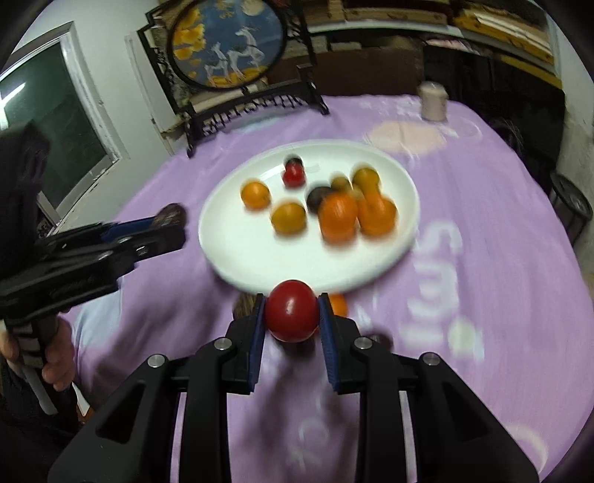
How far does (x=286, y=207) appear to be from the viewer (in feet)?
0.768

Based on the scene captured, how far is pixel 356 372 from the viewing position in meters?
0.064

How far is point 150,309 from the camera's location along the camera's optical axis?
23.1 cm

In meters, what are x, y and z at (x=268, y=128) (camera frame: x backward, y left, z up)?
(-0.531, 0.065, 0.292)

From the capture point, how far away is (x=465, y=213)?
0.718 feet

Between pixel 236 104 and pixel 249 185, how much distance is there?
0.402m

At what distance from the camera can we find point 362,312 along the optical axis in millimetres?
186

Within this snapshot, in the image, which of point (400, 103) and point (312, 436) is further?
point (400, 103)

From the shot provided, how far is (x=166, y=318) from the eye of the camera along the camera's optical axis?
0.718 feet

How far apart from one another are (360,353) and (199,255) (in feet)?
0.817

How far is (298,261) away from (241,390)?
172mm

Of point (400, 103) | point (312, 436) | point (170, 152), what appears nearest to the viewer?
point (312, 436)

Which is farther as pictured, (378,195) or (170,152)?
(170,152)

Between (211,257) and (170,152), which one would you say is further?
(170,152)

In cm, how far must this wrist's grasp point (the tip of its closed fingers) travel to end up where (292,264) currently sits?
10.0

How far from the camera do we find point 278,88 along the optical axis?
1.676 feet

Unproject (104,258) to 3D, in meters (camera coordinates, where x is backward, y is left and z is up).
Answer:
(-0.082, 0.092, -0.008)

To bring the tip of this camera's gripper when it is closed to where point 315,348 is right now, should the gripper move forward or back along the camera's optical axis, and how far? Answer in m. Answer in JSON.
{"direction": "forward", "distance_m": 0.044}

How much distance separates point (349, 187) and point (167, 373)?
0.248 meters

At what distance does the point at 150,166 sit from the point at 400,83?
1.564 m

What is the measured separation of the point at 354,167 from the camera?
12.02 inches

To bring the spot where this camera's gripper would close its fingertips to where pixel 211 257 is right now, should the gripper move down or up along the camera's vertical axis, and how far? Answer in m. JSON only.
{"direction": "up", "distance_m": 0.021}

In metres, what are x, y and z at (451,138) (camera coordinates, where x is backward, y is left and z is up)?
(-0.333, -0.306, 0.204)

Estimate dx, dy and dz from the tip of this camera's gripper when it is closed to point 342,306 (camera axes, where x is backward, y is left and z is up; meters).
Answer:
(-0.044, -0.037, -0.014)

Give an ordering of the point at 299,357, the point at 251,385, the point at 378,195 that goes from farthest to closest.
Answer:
1. the point at 378,195
2. the point at 299,357
3. the point at 251,385

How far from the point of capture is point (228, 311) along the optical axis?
0.214 metres

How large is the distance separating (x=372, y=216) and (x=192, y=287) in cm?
20.8
